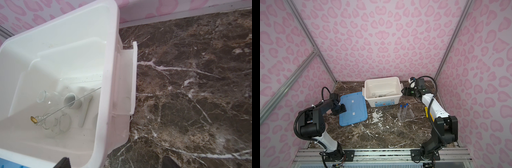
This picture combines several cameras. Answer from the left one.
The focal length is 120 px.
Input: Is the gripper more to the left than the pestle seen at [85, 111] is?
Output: no
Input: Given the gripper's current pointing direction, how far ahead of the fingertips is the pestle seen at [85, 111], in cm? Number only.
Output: 22.7
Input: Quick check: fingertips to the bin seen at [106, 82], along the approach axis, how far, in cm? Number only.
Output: 6.9
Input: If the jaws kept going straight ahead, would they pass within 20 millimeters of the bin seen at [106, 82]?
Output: no
